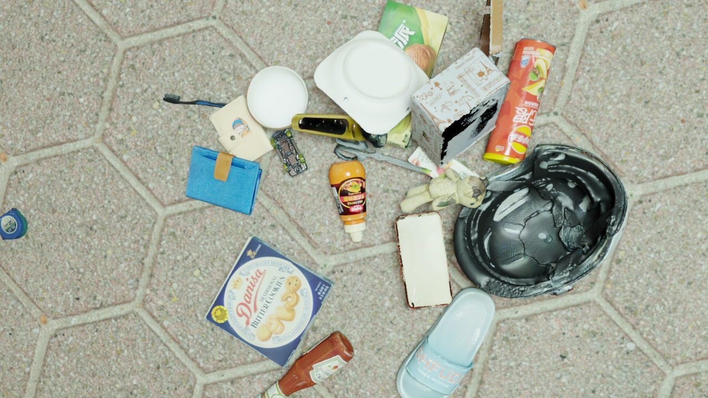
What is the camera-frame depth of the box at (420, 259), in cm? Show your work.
Opposite edges: (416, 213), (431, 306)
Physical span across the view ≈ 17.0 cm
Span in pixels = √((431 − 416)² + (306 − 213)²) = 94 px
Focal length ≈ 510 px
Depth = focal length × physical span / span in pixels = 510 × 17.0 / 94 = 92.2 cm
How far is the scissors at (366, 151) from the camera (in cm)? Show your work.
Opposite edges: (334, 152), (429, 170)
Physical span across the view ≈ 17.3 cm
Span in pixels = √((429 − 334)² + (170 − 152)²) = 97 px
Depth = focal length × physical span / span in pixels = 510 × 17.3 / 97 = 91.0 cm
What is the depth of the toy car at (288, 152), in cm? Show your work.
Opposite edges: (277, 130), (299, 173)
Physical span across the view ≈ 9.0 cm
Span in pixels = √((299 − 277)² + (173 − 130)²) = 48 px
Depth = focal length × physical span / span in pixels = 510 × 9.0 / 48 = 95.6 cm
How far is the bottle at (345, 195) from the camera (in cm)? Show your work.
Opposite edges: (350, 160), (354, 242)
Physical span across the view ≈ 14.9 cm
Span in pixels = √((354 − 350)² + (242 − 160)²) = 82 px
Depth = focal length × physical span / span in pixels = 510 × 14.9 / 82 = 92.7 cm
